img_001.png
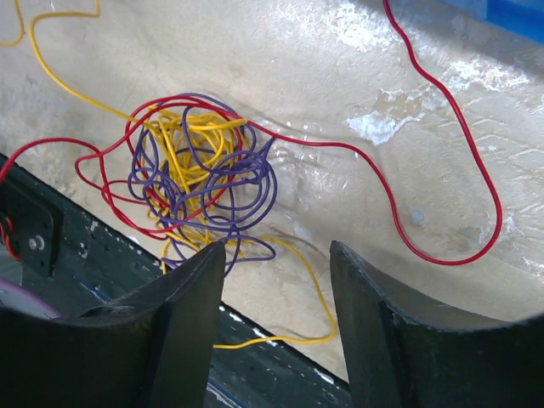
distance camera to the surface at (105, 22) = 227 mm.
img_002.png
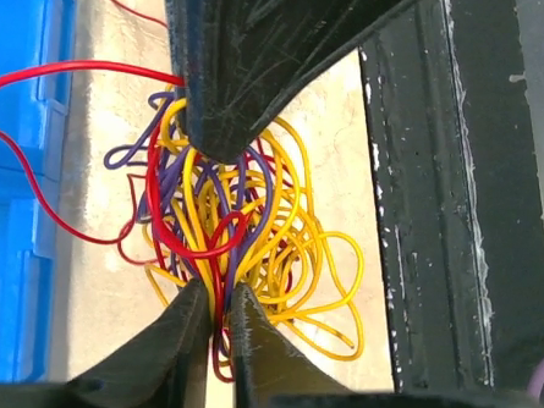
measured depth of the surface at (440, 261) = 317 mm.
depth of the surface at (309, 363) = 86 mm.
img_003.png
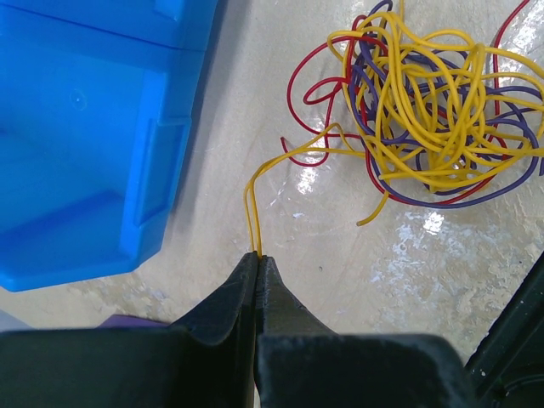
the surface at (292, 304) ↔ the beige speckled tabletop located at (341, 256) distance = 149 mm.
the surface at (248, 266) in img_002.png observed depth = 140 mm.
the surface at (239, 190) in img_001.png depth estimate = 204 mm.
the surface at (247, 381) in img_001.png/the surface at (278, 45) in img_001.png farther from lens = The surface at (247, 381) in img_001.png.
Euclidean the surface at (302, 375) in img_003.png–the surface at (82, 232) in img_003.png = 244 mm.
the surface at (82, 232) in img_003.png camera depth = 231 mm.
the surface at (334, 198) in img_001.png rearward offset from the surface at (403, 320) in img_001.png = 115 mm.
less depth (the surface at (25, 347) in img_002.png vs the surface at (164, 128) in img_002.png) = The surface at (164, 128) in img_002.png.
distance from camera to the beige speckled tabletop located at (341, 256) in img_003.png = 233 mm.
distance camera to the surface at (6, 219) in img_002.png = 283 mm.
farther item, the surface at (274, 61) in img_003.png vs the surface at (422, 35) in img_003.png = The surface at (274, 61) in img_003.png.
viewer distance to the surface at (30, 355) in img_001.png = 39 mm.
